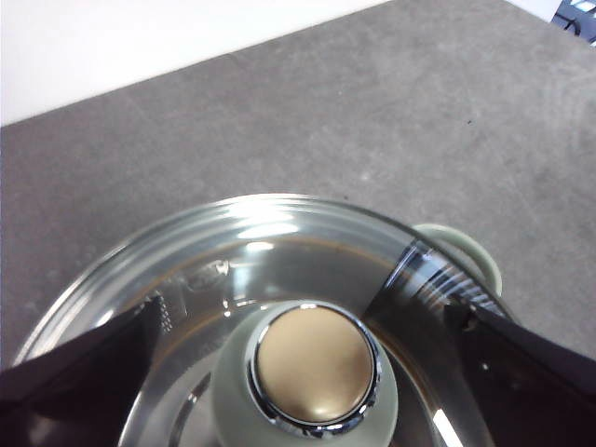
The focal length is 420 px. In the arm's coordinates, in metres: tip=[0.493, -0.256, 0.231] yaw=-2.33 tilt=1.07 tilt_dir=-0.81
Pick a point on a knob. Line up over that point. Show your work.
Knob: pixel (316, 366)
Spot straight below the gripper: (299, 339)
Gap right in the image ≈ 0.005 m
Gap up in the image ≈ -0.009 m
Image right, in the arm's axes = (cos(yaw), sin(yaw)) = (cos(-2.33), sin(-2.33)) = (-0.688, -0.725)
Image up, in the arm's axes = (-sin(yaw), cos(yaw)) = (0.725, -0.688)
Move = gap right × image right + gap up × image up = 0.005 × (-0.688, -0.725) + (-0.009) × (0.725, -0.688) = (-0.010, 0.003) m
Target = tip + move = (0.493, -0.256) + (-0.010, 0.003) = (0.483, -0.253) m
Distance to move = √((-0.010)² + 0.003²) = 0.010 m
Lined up before moving (within 0.02 m)? 0.010 < 0.02, so yes
